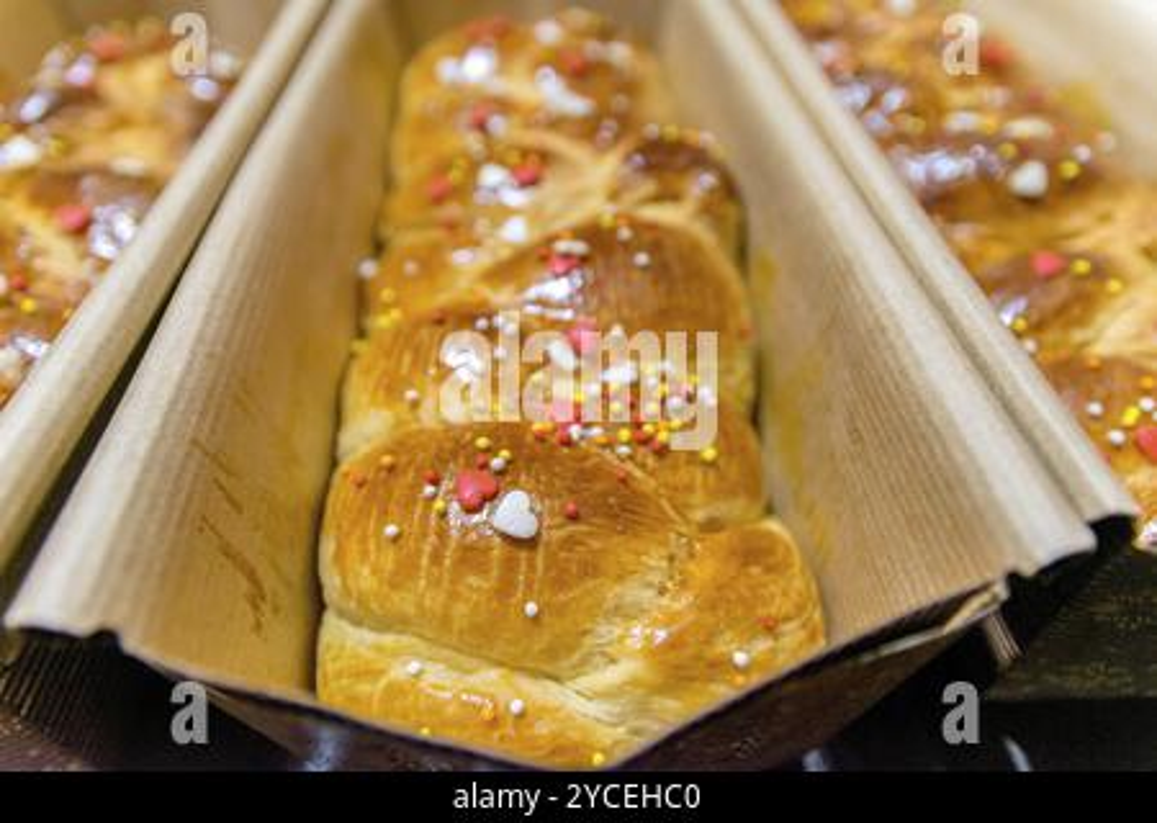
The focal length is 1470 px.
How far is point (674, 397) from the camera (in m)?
0.33
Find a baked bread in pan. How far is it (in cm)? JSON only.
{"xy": [554, 500], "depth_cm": 30.4}
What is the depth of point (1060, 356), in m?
0.34
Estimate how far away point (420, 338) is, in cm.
34.5
